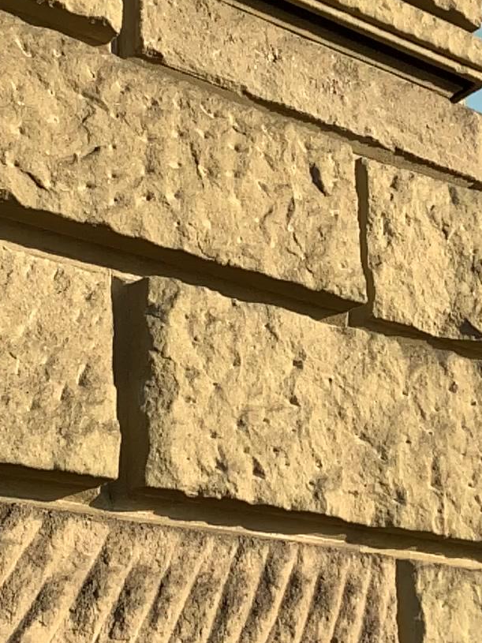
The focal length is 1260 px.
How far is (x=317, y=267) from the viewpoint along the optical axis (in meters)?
2.86

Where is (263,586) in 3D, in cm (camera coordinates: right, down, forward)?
(4, 50, 245)

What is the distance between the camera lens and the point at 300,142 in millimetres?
2949

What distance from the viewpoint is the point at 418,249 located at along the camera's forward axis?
3.10m

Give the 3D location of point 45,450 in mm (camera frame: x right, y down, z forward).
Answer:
(-350, 229, 2274)

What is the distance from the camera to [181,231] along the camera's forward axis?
8.69ft

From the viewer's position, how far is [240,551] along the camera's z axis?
2.45 meters

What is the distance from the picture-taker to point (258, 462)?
2569 millimetres

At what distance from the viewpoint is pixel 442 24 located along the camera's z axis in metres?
3.48

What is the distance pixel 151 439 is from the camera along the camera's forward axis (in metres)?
2.42

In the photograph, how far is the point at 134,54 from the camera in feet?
8.98
